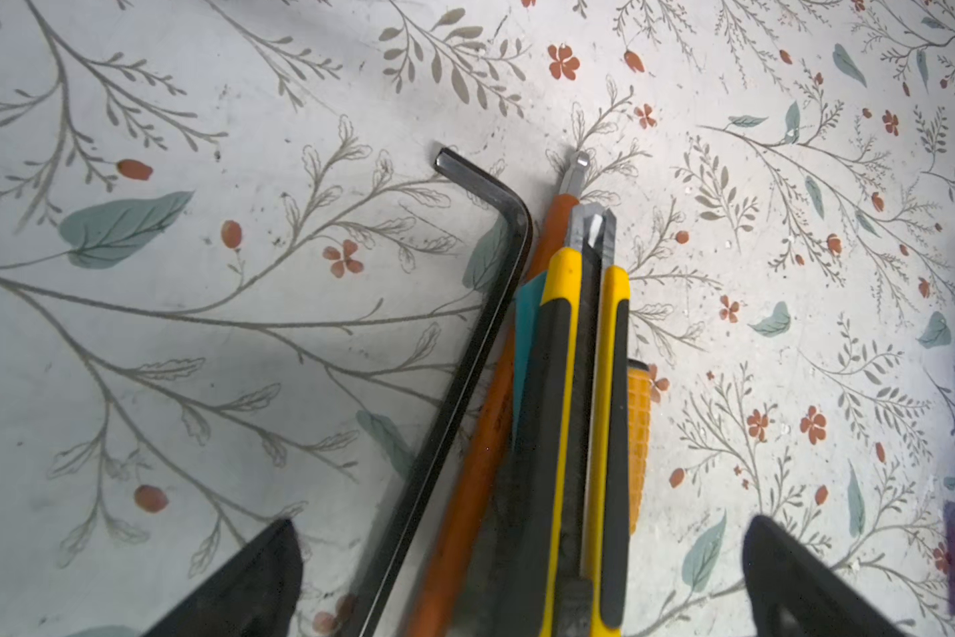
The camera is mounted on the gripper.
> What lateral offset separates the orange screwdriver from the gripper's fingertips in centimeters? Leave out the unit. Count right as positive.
-2.2
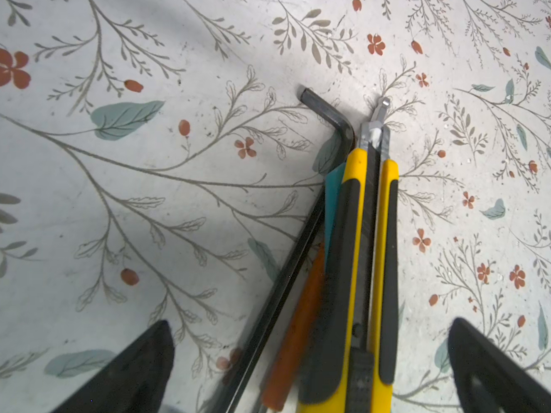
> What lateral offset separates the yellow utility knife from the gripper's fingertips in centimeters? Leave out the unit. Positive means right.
1.6
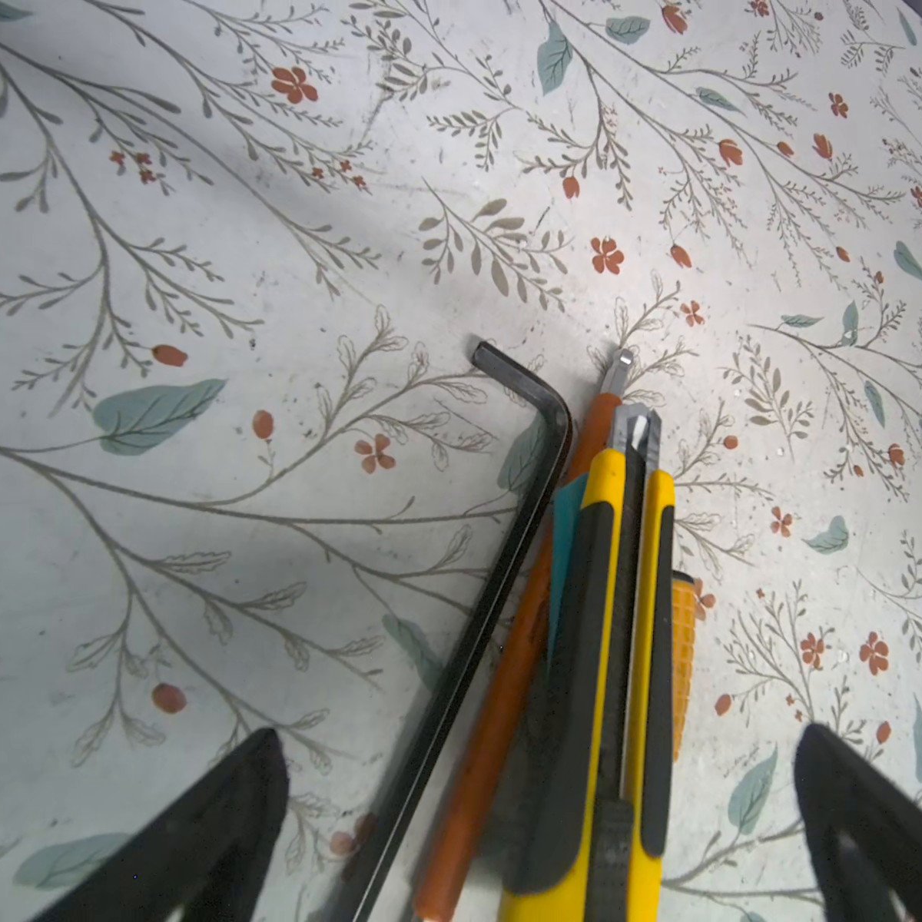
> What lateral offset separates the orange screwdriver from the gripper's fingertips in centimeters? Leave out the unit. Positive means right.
-2.3
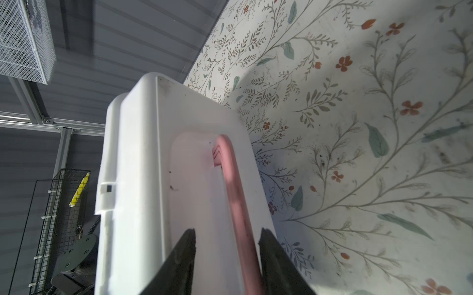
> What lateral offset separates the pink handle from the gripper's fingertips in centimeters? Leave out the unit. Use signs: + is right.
1.2
